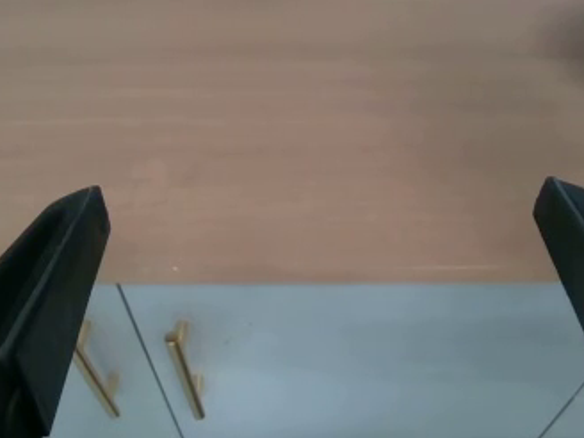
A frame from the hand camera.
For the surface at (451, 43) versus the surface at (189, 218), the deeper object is the surface at (451, 43).
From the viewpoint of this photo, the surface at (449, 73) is 51 cm away.
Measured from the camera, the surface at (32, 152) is 43 cm away.
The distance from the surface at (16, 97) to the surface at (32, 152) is 8 cm.
